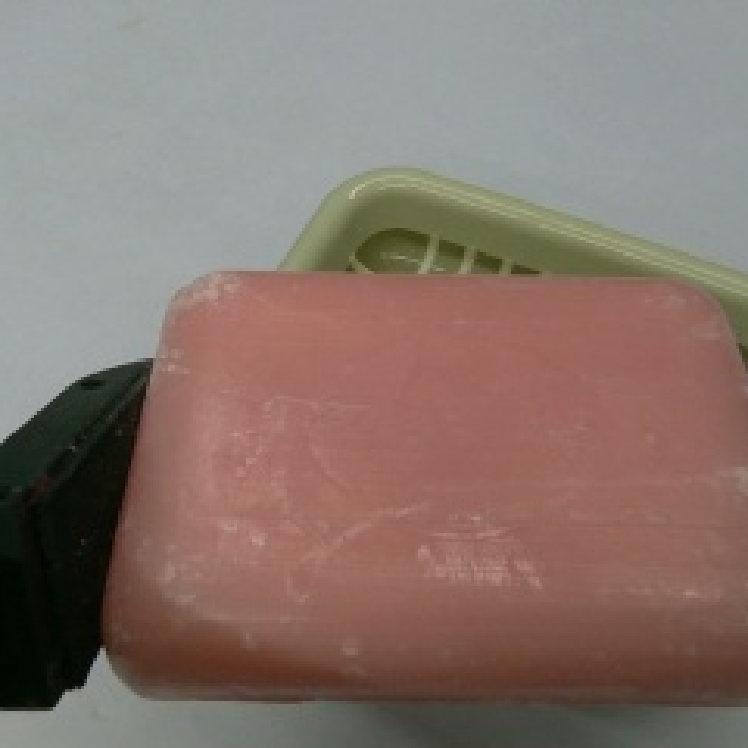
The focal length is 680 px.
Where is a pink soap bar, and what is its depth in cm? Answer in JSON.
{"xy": [459, 506], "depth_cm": 7.1}
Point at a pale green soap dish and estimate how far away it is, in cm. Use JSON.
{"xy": [403, 222], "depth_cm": 17.4}
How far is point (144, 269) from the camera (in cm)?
20.1
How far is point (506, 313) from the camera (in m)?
0.09
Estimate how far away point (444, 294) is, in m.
0.09
